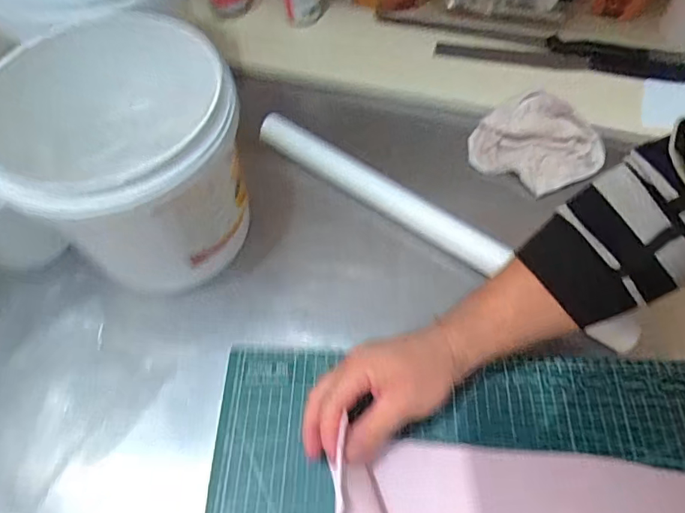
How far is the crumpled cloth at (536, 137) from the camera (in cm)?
57.8
